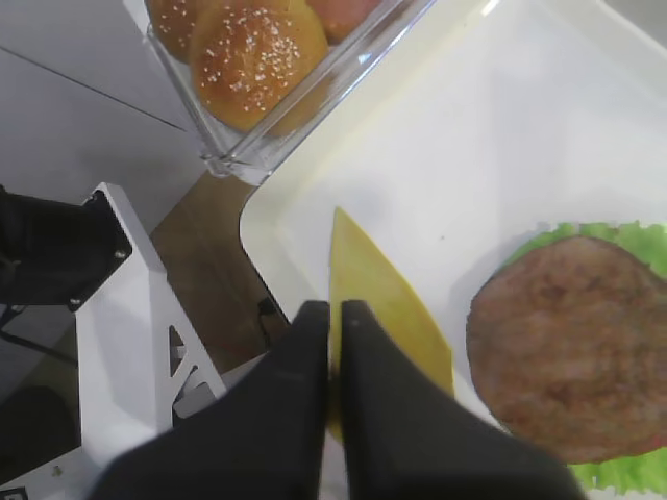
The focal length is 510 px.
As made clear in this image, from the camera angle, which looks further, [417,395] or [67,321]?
[67,321]

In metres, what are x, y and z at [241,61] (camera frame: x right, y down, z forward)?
(-0.059, -0.107, 0.316)

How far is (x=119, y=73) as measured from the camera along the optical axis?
43.70 inches

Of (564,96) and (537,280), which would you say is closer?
(537,280)

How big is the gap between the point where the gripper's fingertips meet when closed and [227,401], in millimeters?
50

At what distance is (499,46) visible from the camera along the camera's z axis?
0.962 feet

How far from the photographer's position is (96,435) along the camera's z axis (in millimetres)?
549

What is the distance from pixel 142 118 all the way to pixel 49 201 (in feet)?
2.797

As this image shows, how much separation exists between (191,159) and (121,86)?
1.063 feet

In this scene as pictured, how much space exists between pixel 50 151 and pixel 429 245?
1.118 metres

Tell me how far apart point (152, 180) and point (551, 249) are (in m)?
1.330

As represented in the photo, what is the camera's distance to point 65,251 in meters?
0.437

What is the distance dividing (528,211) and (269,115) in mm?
158

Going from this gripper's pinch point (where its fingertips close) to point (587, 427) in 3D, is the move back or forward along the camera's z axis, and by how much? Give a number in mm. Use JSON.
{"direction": "forward", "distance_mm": 88}

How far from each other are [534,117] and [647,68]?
56 mm

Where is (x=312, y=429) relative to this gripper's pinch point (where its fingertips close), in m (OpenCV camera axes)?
(-0.003, -0.007, -0.051)

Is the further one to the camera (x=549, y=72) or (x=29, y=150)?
(x=29, y=150)

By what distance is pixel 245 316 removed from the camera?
4.461ft

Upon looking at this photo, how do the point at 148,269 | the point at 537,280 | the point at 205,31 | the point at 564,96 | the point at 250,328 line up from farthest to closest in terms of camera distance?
the point at 250,328 > the point at 148,269 > the point at 205,31 > the point at 564,96 > the point at 537,280

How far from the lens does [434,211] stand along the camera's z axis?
0.296 m

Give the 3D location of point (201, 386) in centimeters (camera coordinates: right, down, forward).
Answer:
(-15.8, 17.9, 59.8)

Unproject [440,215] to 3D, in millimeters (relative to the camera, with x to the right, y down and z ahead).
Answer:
(60, -11, 294)

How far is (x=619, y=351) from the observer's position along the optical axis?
0.681 ft

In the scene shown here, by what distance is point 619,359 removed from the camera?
207mm

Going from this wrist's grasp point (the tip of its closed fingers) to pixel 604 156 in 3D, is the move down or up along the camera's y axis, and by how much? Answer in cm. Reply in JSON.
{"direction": "up", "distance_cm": 7.2}

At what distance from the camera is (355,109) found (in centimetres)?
31.6

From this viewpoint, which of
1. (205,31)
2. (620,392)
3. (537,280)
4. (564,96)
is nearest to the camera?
(620,392)
